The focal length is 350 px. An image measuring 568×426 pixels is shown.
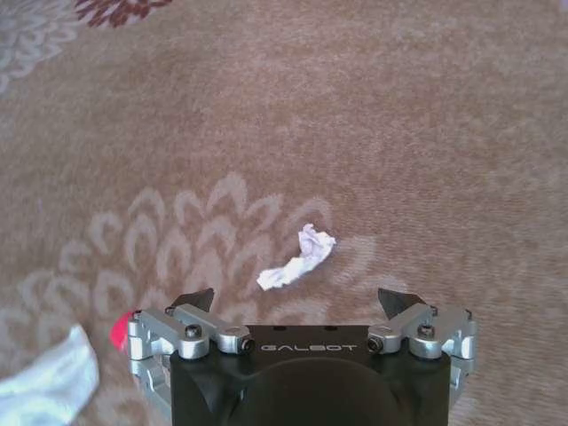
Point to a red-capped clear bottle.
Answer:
(120, 331)

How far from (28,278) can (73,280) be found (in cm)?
5.5

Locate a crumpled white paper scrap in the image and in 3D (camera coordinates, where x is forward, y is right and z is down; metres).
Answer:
[298,261], at (0.299, 0.016, 0.039)

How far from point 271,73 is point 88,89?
272 millimetres

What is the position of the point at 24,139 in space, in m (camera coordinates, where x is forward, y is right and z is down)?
(0.470, -0.350, -0.105)

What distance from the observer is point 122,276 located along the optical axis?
341mm

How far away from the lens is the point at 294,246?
1.070 ft

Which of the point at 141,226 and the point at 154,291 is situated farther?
the point at 141,226

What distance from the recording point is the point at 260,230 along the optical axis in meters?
0.340

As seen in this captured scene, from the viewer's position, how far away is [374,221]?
0.322 m

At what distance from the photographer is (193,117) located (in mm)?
431

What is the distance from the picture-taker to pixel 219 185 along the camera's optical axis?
374mm

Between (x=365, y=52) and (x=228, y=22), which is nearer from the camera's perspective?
(x=365, y=52)

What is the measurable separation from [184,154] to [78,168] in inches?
5.47

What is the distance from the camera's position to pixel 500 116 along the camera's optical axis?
1.141 ft

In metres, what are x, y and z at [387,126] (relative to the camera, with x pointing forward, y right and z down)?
(0.369, 0.114, -0.096)

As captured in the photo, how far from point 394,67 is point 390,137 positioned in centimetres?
10.4

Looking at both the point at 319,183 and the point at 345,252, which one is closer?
the point at 345,252

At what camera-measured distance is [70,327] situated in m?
0.325
